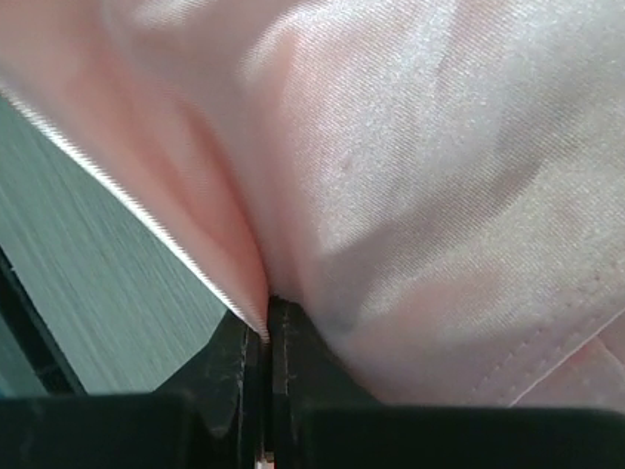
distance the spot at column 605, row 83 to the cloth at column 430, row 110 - 2.9 centimeters
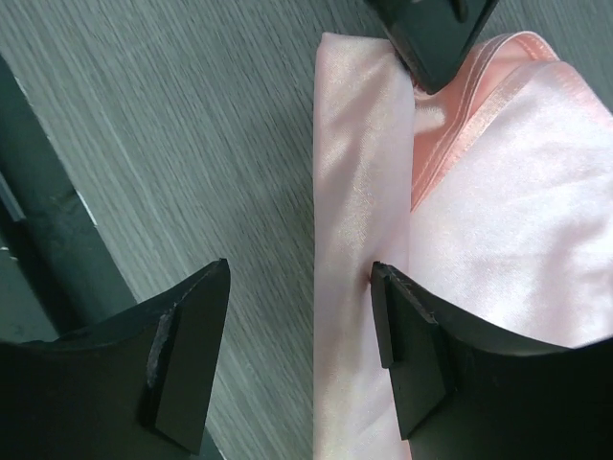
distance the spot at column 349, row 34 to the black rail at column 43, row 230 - 18.0 centimeters
